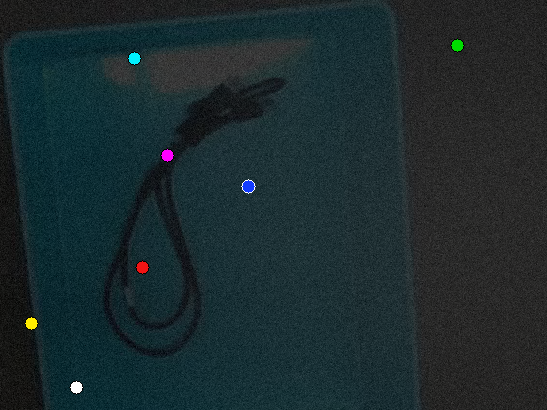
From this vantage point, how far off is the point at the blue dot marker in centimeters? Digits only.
57

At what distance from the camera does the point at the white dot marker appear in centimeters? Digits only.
56

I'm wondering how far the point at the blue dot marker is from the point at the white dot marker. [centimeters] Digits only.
20

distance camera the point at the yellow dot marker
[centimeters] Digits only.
56

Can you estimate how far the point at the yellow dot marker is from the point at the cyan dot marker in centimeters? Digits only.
21

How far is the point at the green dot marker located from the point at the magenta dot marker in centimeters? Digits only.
23

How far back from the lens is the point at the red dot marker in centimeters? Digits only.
56

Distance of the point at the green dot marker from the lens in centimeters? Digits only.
58

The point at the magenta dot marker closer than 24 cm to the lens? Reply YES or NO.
NO.

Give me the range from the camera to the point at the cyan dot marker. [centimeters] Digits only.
54

